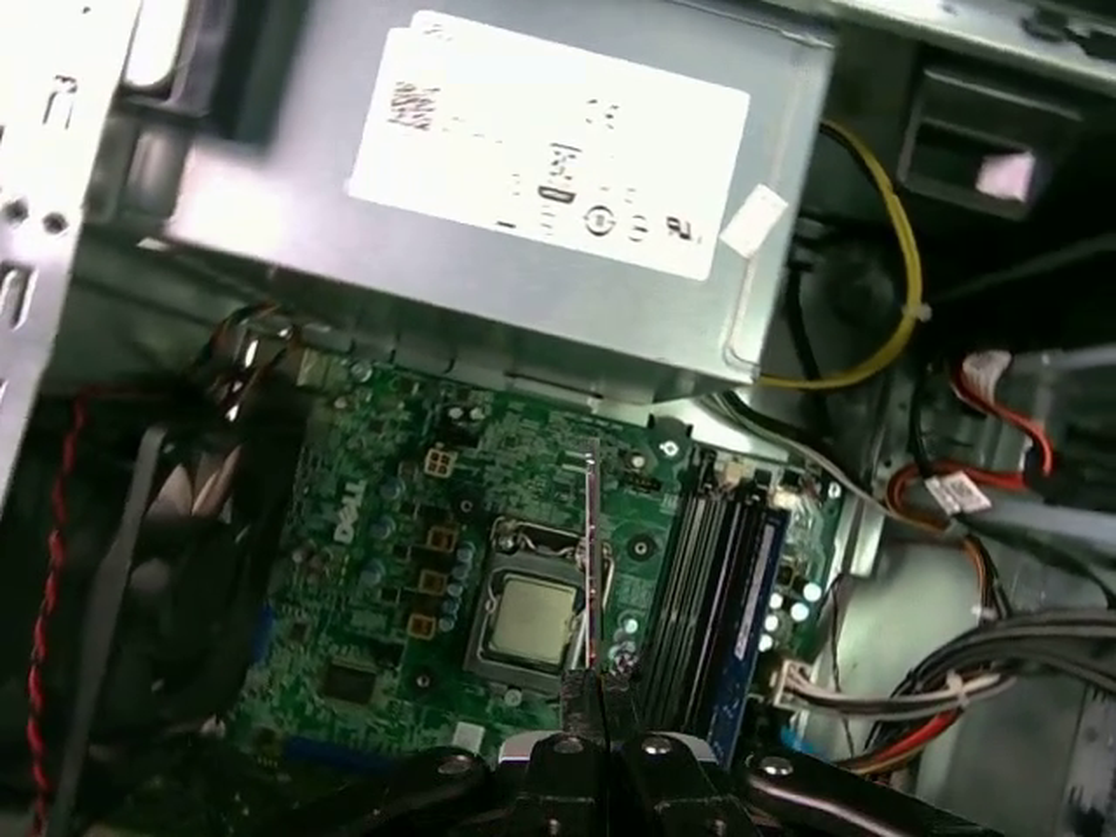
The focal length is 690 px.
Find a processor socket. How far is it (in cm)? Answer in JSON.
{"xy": [532, 618], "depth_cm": 28.4}
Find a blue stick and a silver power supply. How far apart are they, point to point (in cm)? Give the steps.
Blue stick: pixel (762, 585), depth ≈ 27.3 cm
Silver power supply: pixel (525, 175), depth ≈ 14.8 cm
Offset across the image ≈ 14.6 cm
Depth offset = 27.3 - 14.8 = 12.5 cm
Straight-line distance = sqrt(offset across the image^2 + depth offset^2) = sqrt(14.6^2 + 12.5^2) = 19.2 cm
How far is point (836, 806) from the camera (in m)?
0.09
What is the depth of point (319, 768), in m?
0.27
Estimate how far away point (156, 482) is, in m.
0.14
